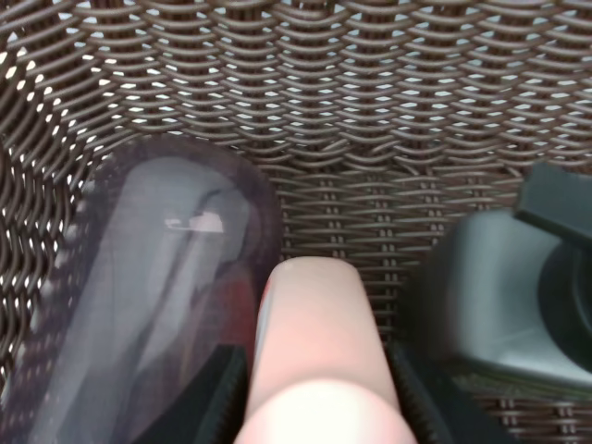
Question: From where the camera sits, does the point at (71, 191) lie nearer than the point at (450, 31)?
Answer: nope

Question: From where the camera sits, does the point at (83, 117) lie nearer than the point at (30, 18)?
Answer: nope

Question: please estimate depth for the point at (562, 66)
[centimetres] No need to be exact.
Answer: The z-distance from the camera to the point at (562, 66) is 20 cm.

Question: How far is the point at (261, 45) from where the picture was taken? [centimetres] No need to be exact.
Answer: The camera is separated from the point at (261, 45) by 20 cm.

